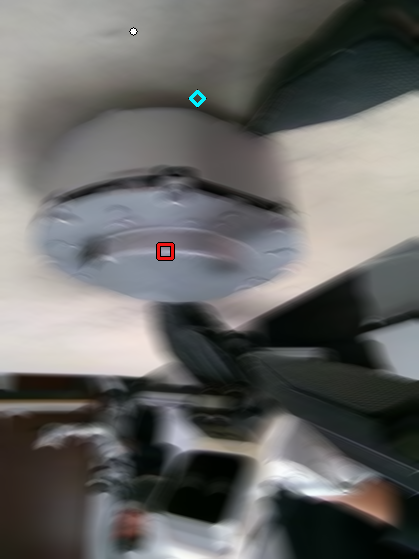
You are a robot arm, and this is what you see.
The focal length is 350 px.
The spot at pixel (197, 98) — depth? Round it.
10 cm.
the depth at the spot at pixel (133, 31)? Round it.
8 cm.
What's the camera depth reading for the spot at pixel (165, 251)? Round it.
10 cm.
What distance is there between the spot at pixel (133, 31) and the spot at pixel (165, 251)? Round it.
5 cm.
